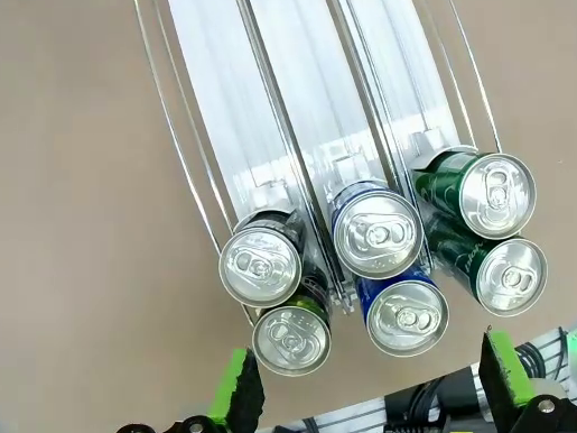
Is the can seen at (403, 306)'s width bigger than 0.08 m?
No.

